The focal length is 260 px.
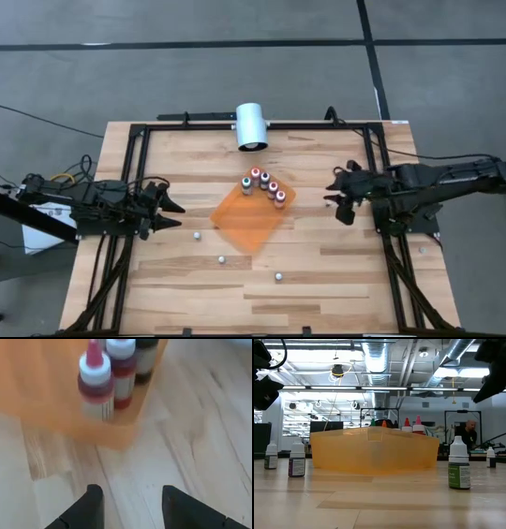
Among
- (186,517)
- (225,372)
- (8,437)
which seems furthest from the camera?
(225,372)

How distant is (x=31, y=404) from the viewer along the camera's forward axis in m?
0.250

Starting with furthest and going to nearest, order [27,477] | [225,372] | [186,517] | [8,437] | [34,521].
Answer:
[225,372] > [8,437] > [27,477] > [34,521] > [186,517]

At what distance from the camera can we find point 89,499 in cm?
8.9

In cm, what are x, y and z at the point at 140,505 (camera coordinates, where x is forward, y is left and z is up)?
(26.2, -1.4, -7.3)

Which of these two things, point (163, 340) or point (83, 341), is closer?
point (163, 340)

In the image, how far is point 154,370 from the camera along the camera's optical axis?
34.7 cm

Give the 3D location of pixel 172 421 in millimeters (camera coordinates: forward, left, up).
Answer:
(312, -55, 15)

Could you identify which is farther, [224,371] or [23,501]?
[224,371]

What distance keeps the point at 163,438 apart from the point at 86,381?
0.121m

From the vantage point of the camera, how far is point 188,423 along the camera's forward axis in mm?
311

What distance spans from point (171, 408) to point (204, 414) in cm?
4.0

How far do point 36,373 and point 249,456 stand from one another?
281 mm

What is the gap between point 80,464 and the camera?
0.278 metres

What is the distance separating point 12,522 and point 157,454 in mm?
169

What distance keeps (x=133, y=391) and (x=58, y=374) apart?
0.102m

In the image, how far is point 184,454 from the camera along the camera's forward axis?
29.2 centimetres

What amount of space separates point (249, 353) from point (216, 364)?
0.175ft

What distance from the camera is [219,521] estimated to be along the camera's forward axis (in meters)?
0.072

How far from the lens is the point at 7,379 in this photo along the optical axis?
1.071 feet

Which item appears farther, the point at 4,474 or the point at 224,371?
the point at 224,371

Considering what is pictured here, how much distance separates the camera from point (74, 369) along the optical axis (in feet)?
1.115

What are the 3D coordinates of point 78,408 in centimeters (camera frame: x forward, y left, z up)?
(31.1, 5.9, 3.0)
